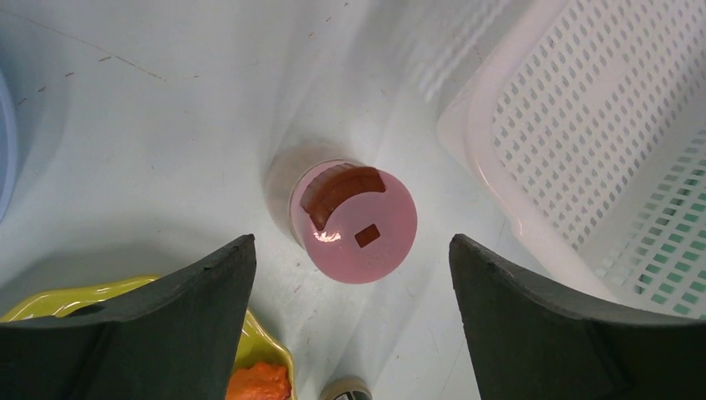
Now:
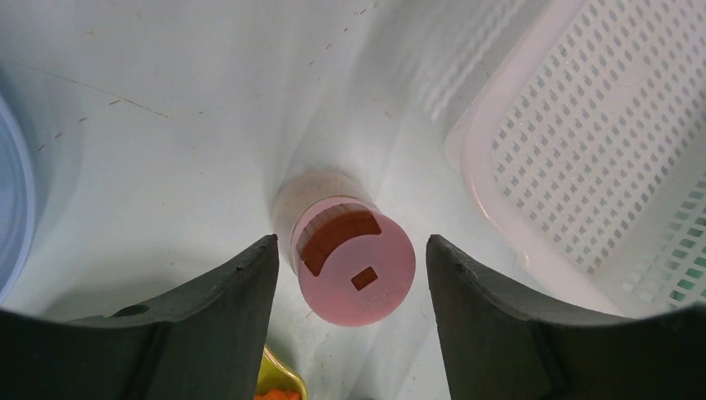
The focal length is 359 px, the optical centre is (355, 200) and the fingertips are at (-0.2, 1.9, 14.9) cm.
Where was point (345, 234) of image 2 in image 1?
[350, 190]
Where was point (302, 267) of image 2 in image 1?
[307, 222]
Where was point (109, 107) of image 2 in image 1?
[99, 63]
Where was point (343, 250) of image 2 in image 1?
[347, 206]
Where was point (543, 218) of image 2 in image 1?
[533, 193]
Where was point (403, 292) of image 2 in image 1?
[404, 251]
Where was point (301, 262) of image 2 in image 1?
[306, 216]
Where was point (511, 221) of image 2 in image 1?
[507, 189]
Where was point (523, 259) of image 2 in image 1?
[516, 227]
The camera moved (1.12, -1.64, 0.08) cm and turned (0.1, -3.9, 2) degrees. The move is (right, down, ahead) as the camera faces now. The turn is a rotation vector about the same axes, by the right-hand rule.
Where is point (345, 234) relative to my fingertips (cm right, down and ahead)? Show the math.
In image 1: (350, 190)
Lens distortion: small
Corrected for the turn = (350, 190) rotated by (-0.1, 3.9, -2) degrees = (374, 190)
Disparity in y = 190 - 234 = -44 px
Pixels from centre = 190 - 200 = -10 px
Depth = (focal length · move down - pixels from centre · move ahead) / disparity = (359 · (-1.64) - (-10) · 0.08) / (-44) = (-588.76 - (-0.8)) / (-44) = -587.96 / (-44) = 13.4 cm
Right of the camera = (x - centre x) · depth / focal length = (345 - 355) · 13.4 / 359 = -0.4 cm
Down from the camera = (y - centre y) · depth / focal length = (234 - 200) · 13.4 / 359 = 1.3 cm
Offset = (right, down, depth) - fingertips = (-0.4, 1.3, 13.4) - (-0.2, 1.9, 14.9) = (-0.2, -0.6, -1.5) cm
Would closing now pinch that exact spot? maybe
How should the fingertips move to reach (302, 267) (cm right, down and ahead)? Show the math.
In image 1: (307, 222)
Lens distortion: small
Corrected for the turn = (307, 222) rotated by (-0.1, 3.9, -2) degrees = (332, 224)
Disparity in y = 224 - 267 = -43 px
Pixels from centre = 224 - 200 = 24 px
Depth = (focal length · move down - pixels from centre · move ahead) / disparity = (359 · (-1.64) - 24 · 0.08) / (-43) = (-588.76 - 1.92) / (-43) = -590.68 / (-43) = 13.7 cm
Right of the camera = (x - centre x) · depth / focal length = (302 - 355) · 13.7 / 359 = -2.0 cm
Down from the camera = (y - centre y) · depth / focal length = (267 - 200) · 13.7 / 359 = 2.6 cm
Offset = (right, down, depth) - fingertips = (-2.0, 2.6, 13.7) - (-0.2, 1.9, 14.9) = (-1.8, 0.7, -1.2) cm
Would closing now pinch that exact spot? yes
